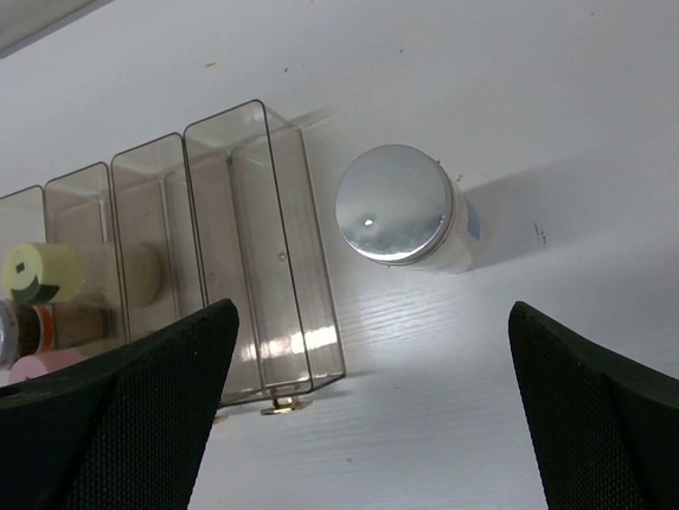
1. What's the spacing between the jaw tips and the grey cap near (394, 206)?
The gap is 3.3 inches.
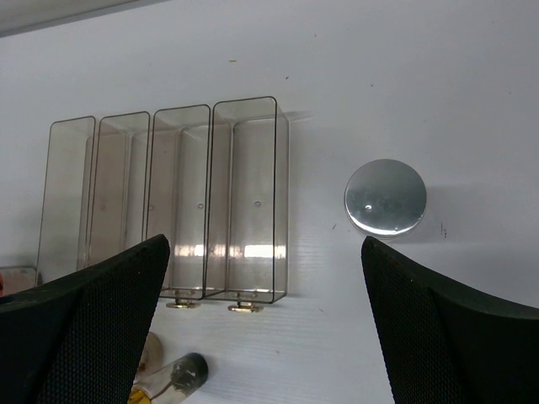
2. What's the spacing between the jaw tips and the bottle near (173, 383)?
The gap is 10.9 inches.
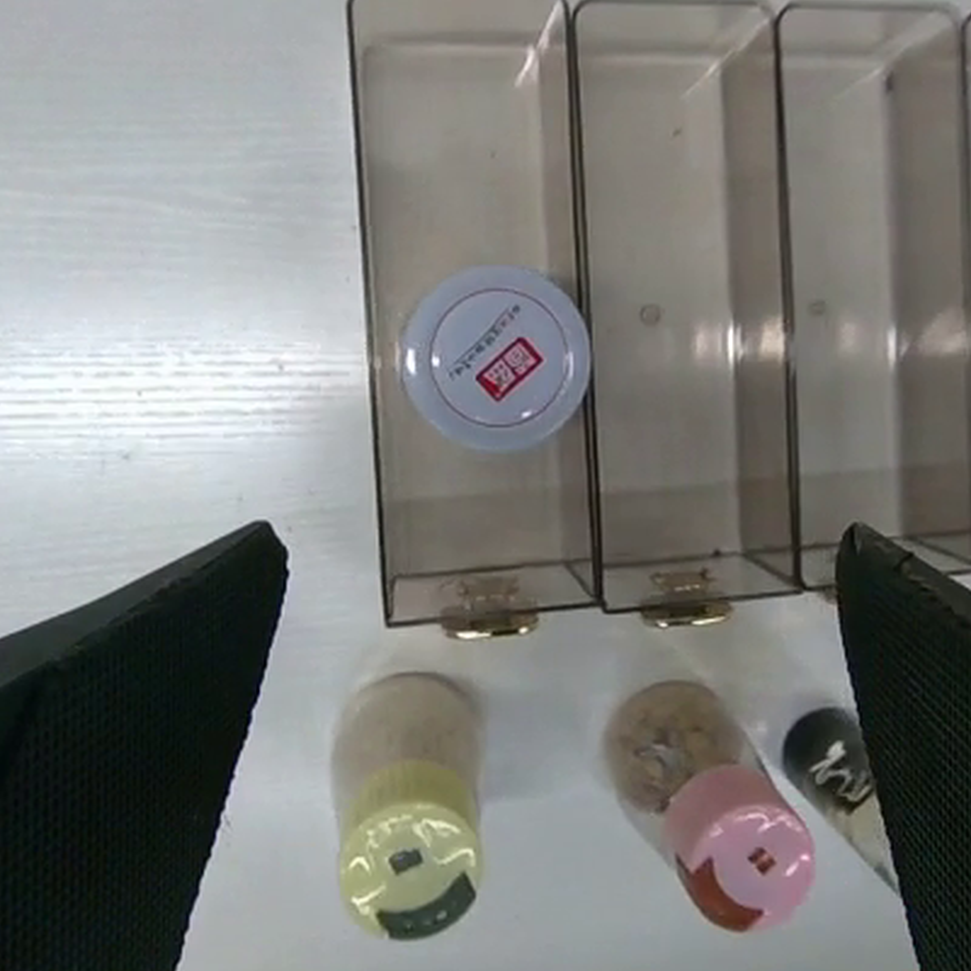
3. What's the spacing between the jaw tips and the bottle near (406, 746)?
The gap is 9.1 inches.
